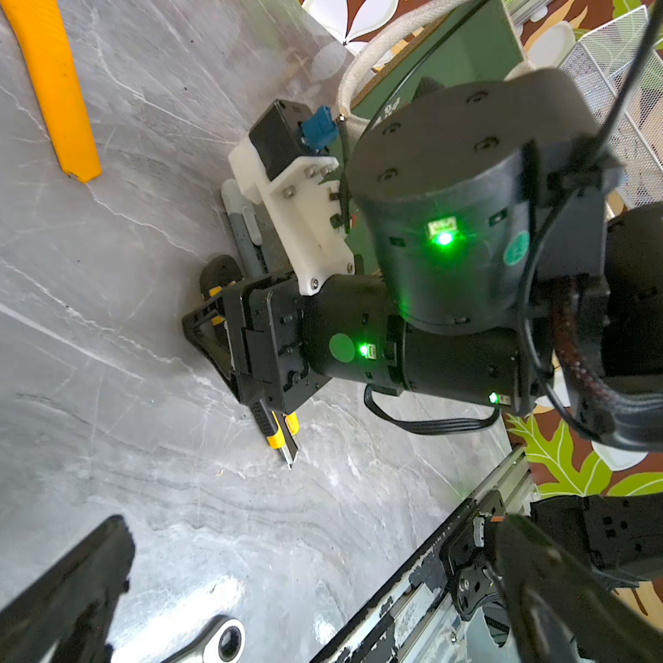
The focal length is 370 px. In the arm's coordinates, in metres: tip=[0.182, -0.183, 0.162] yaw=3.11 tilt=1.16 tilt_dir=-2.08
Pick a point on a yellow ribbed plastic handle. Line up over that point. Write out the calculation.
Yellow ribbed plastic handle: at (54, 84)
Going straight down, the gripper lands at: (93, 537)
Gap right in the picture ≈ -0.088 m
Gap up in the picture ≈ 0.234 m
Picture right, in the arm's axes = (cos(yaw), sin(yaw)) = (cos(3.11), sin(3.11)) = (-1.000, 0.032)
Picture up, in the arm's axes = (-sin(yaw), cos(yaw)) = (-0.032, -1.000)
Move = gap right × picture right + gap up × picture up = -0.088 × (-1.000, 0.032) + 0.234 × (-0.032, -1.000) = (0.081, -0.237) m
New position = tip + move = (0.182, -0.183) + (0.081, -0.237) = (0.263, -0.420) m
Distance to move = √(0.081² + (-0.237)²) = 0.250 m
Lined up before the move (within 0.02 m)? 0.250 ≥ 0.02, so no
